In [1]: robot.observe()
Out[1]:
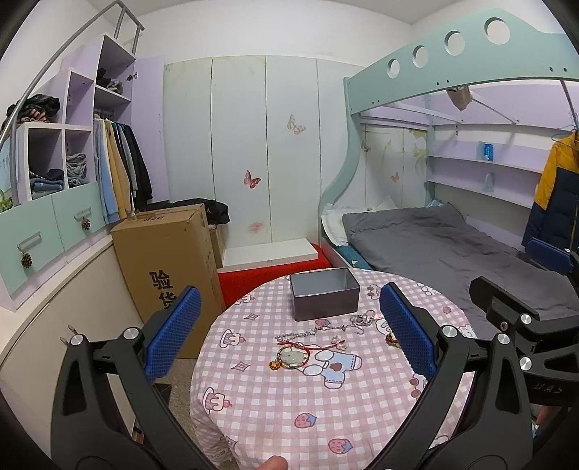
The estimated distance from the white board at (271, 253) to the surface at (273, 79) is 127 cm.
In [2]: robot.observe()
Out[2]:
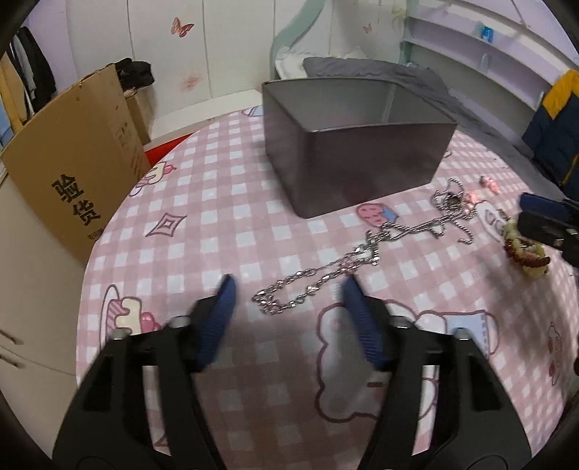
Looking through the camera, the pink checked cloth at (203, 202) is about 16 cm away.
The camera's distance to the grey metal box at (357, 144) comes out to 12 cm.
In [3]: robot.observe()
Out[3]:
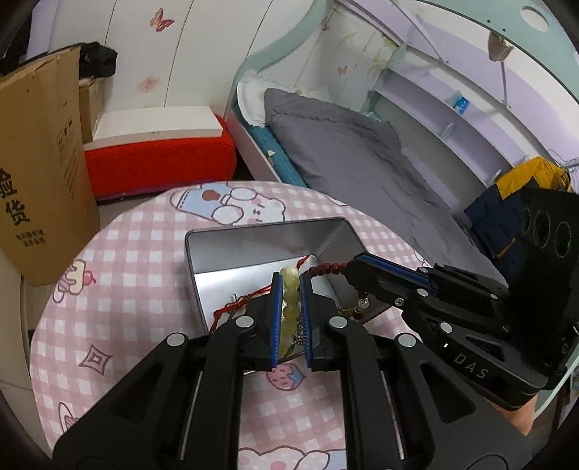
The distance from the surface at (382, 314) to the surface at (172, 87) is 130 cm.
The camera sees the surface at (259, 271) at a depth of 21 cm.
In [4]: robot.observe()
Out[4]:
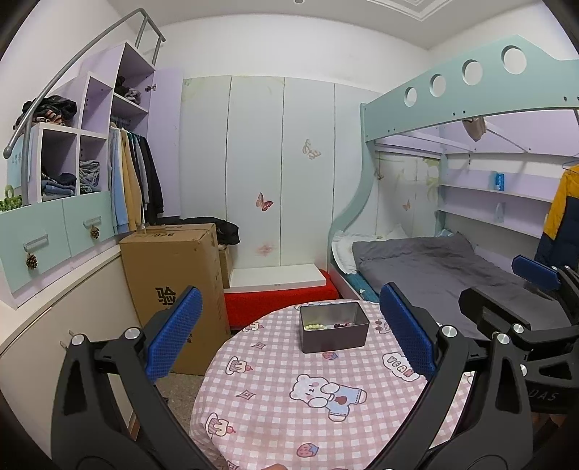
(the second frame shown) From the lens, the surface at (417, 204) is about 16 cm away.
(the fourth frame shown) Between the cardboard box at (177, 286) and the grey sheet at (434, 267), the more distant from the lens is the grey sheet.
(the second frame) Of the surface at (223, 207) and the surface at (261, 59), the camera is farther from the surface at (261, 59).
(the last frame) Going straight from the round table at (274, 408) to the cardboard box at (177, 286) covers 78 cm.
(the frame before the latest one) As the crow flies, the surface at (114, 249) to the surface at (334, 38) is 158 cm.
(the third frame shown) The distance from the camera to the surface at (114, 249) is 16 cm.
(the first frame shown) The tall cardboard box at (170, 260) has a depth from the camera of 88 cm.
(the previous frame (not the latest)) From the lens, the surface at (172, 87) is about 91 cm away.
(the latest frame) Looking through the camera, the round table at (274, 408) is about 27 cm away.
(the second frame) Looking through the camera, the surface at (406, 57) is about 131 cm away.
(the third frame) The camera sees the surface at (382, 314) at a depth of 23 cm.
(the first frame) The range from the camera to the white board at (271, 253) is 154 cm.
